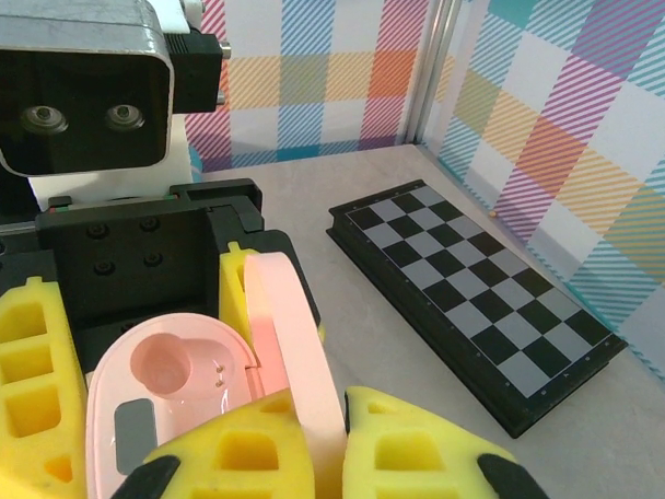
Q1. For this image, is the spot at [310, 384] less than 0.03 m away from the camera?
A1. No

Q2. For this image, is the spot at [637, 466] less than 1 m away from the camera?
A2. Yes

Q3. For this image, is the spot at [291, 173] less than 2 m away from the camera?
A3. Yes

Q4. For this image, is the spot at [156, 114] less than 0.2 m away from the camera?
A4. Yes

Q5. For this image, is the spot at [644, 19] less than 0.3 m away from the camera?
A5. No

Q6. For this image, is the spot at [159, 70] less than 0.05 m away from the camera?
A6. No

